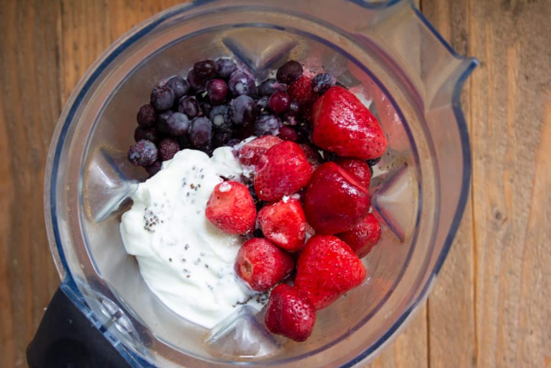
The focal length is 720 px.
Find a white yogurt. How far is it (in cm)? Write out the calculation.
Pixel: (187, 238)
Edge pixels: (175, 155), (201, 325)
Size in pixels = √((201 − 175)² + (325 − 155)²) = 172 px
Physical size ≈ 7.6 cm
Depth = focal length × physical size / size in pixels = 720 × 7.6 / 172 = 31.8 cm
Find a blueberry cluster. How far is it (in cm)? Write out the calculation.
Pixel: (218, 111)
Edge pixels: (134, 130), (334, 83)
Size in pixels = √((334 − 134)² + (130 − 83)²) = 205 px
Physical size ≈ 9.3 cm
Depth = focal length × physical size / size in pixels = 720 × 9.3 / 205 = 32.7 cm
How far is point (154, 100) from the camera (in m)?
0.326
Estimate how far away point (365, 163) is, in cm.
32.1
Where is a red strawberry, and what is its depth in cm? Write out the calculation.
Pixel: (328, 270)
Edge pixels: (314, 305), (339, 238)
Size in pixels = √((339 − 314)² + (305 − 238)²) = 72 px
Physical size ≈ 3.0 cm
Depth = focal length × physical size / size in pixels = 720 × 3.0 / 72 = 30.0 cm
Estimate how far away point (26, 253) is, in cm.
35.8
